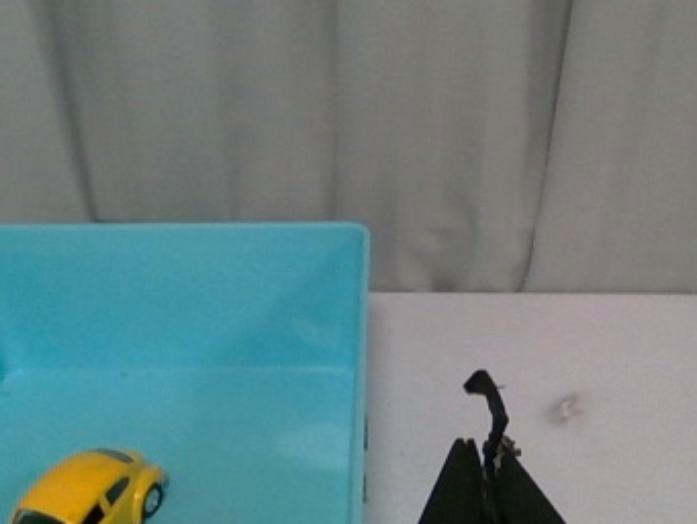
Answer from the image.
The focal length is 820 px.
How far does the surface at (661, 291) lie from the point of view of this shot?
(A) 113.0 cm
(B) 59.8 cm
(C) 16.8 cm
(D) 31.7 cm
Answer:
B
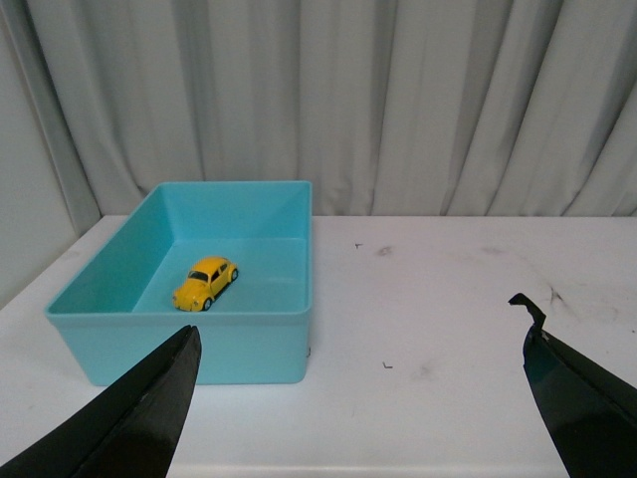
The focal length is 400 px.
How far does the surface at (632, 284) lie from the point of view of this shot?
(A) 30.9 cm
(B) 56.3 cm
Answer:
B
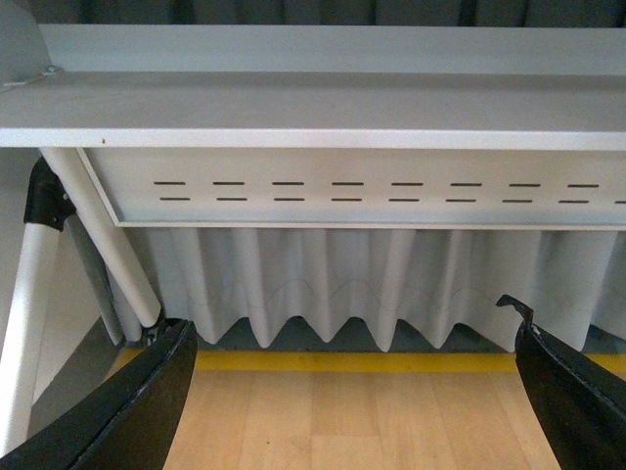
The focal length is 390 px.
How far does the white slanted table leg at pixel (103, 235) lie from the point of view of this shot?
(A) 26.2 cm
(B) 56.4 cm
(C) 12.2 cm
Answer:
B
